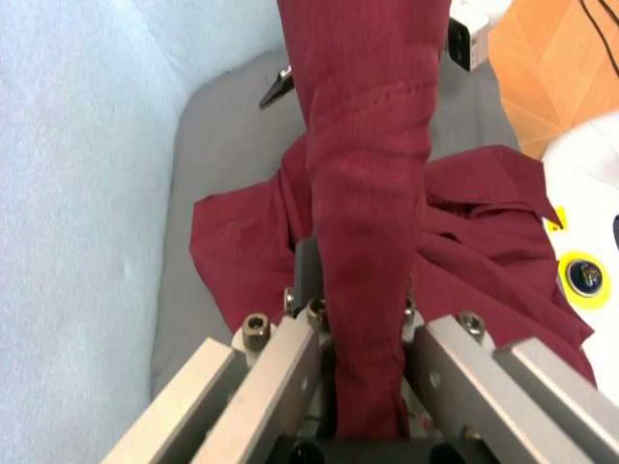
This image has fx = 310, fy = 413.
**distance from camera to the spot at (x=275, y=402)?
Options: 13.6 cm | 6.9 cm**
6.9 cm

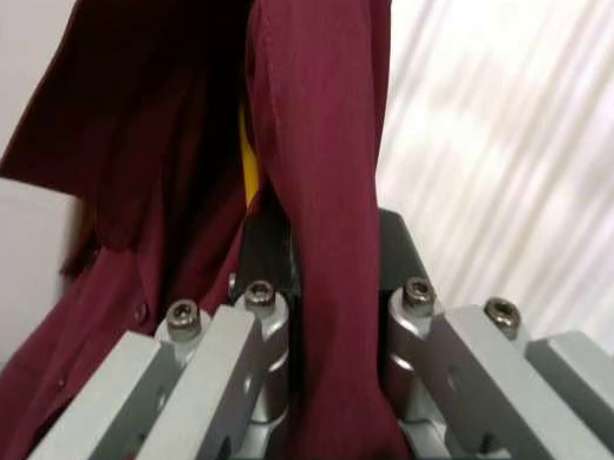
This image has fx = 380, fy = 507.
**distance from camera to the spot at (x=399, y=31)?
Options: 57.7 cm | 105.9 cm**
57.7 cm

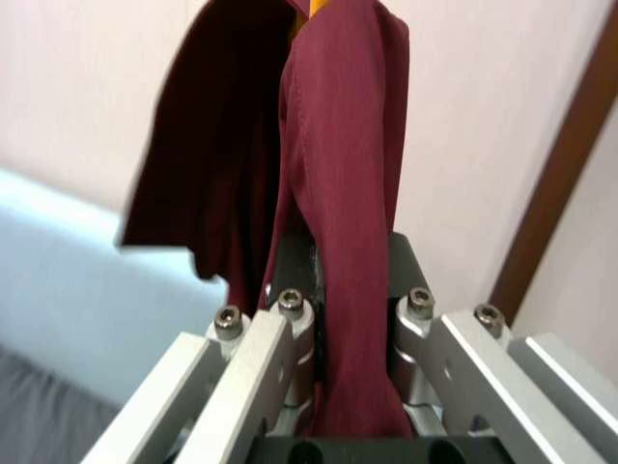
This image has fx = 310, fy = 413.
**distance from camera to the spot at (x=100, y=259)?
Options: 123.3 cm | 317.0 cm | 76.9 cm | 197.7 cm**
76.9 cm

